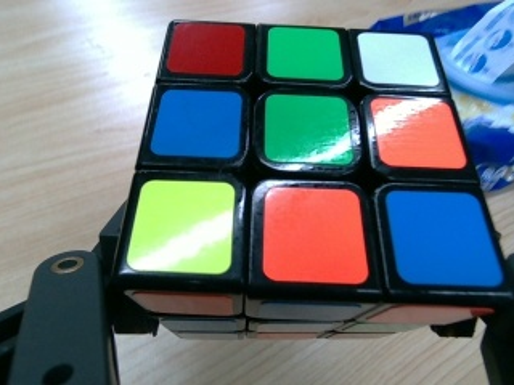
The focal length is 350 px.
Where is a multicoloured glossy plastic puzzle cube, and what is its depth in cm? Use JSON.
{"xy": [309, 233], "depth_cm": 6.3}
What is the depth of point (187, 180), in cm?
6.8
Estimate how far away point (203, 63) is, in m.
0.081
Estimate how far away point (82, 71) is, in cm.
25.7
